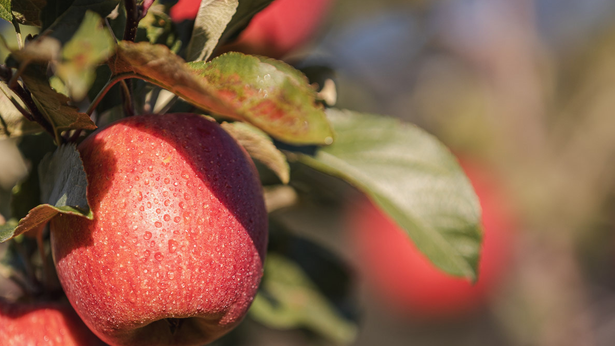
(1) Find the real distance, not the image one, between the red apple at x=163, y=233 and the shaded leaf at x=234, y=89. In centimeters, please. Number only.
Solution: 6.1
